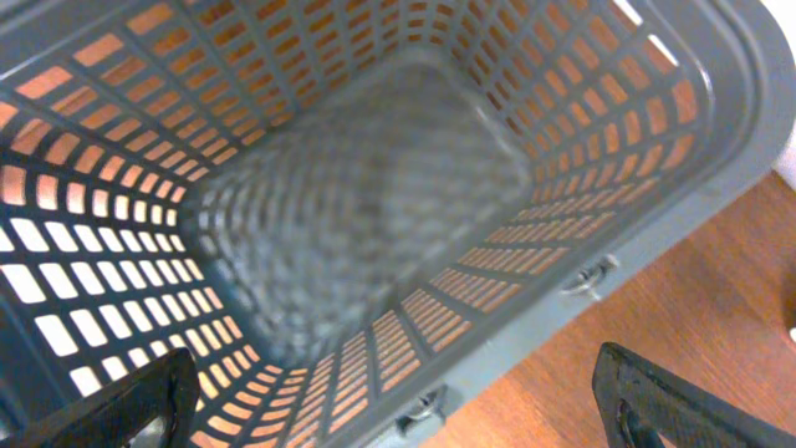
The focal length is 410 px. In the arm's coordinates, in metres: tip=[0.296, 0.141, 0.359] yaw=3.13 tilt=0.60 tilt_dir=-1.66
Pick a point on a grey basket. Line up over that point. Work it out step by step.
Grey basket: at (336, 188)
Spot straight below the gripper: (382, 301)
Error right in the image: about -0.052 m
Error up in the image: about 0.123 m
Image right, in the arm's axes = (cos(yaw), sin(yaw)) = (cos(3.13), sin(3.13)) = (-1.000, 0.012)
Image up, in the arm's axes = (-sin(yaw), cos(yaw)) = (-0.012, -1.000)
Move = error right * image right + error up * image up = -0.052 * (-1.000, 0.012) + 0.123 * (-0.012, -1.000) = (0.051, -0.124) m
Goal = tip + move = (0.296, 0.141) + (0.051, -0.124) = (0.347, 0.017) m
Distance to move = sqrt(0.051^2 + (-0.124)^2) = 0.134 m
Lined up before the move (within 0.02 m)? 0.134 >= 0.02, so no
